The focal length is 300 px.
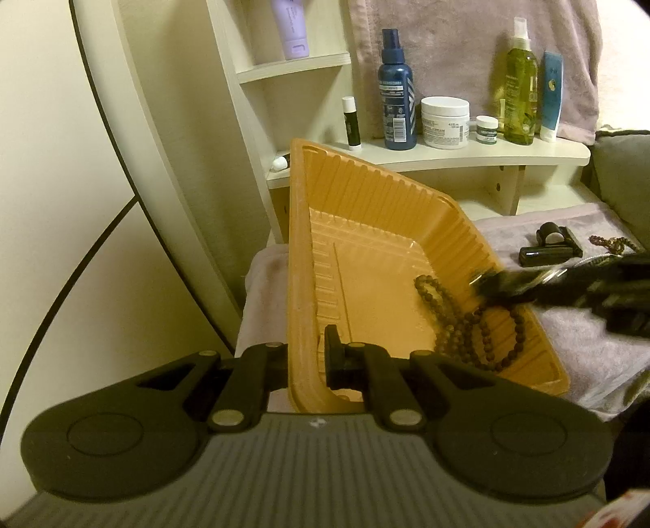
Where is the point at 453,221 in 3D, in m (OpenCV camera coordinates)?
(0.153, -0.042, 0.309)

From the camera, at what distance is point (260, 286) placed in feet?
1.205

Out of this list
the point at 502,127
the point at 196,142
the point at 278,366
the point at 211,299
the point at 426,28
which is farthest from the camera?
the point at 211,299

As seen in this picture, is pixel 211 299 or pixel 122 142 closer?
pixel 122 142

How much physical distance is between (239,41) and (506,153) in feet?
1.172

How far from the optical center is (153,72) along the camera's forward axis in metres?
0.334

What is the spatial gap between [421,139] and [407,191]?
0.113 m

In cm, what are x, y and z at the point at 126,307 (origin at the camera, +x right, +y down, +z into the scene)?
(-28.9, 7.4, 39.2)

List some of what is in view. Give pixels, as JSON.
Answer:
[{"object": "mauve towel", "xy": [588, 349]}]

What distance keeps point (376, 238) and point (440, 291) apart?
0.090 meters

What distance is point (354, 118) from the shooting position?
0.349 meters

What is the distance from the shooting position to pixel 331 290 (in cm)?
25.1

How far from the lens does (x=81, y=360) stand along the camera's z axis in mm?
293

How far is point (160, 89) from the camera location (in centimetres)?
35.4

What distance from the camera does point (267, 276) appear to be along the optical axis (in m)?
0.378

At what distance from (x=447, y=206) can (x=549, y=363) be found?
210 millimetres

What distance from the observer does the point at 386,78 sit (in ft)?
0.985

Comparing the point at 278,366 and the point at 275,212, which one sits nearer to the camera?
the point at 278,366
